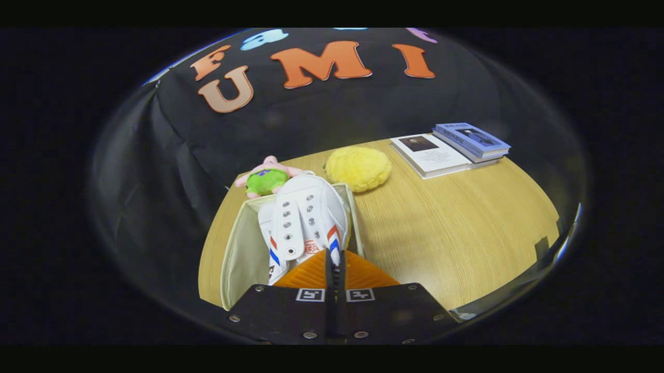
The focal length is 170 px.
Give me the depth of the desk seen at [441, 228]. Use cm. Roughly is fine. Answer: 29
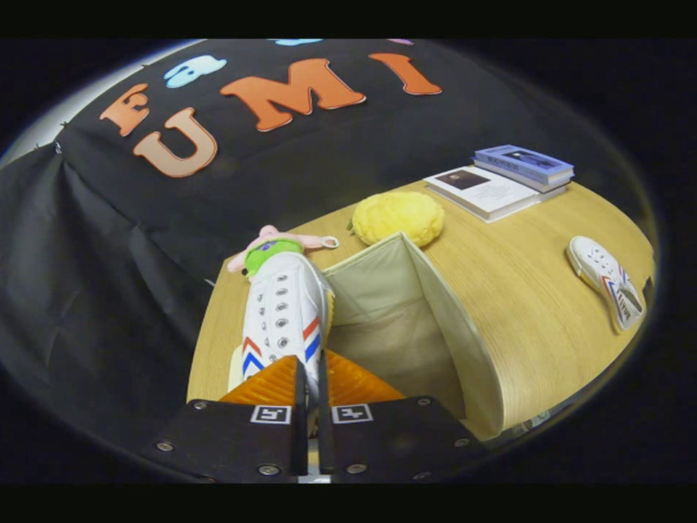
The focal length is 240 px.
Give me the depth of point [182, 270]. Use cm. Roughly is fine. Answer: 79
